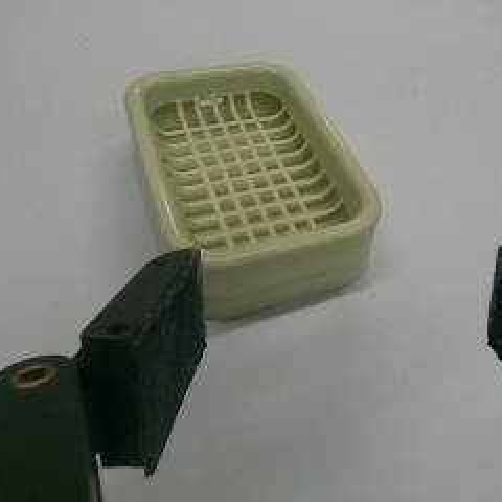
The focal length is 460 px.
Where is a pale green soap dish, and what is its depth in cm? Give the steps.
Pixel: (262, 193)
Edge pixels: (151, 207), (349, 151)
Size in the image = sqrt((349 - 151)^2 + (207 - 151)^2) = 206 px
Actual size ≈ 8.5 cm
Distance = focal length * actual size / size in the image = 460 * 8.5 / 206 = 19.0 cm
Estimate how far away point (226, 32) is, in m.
0.316
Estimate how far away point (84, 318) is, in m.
0.171
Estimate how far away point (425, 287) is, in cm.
19.6
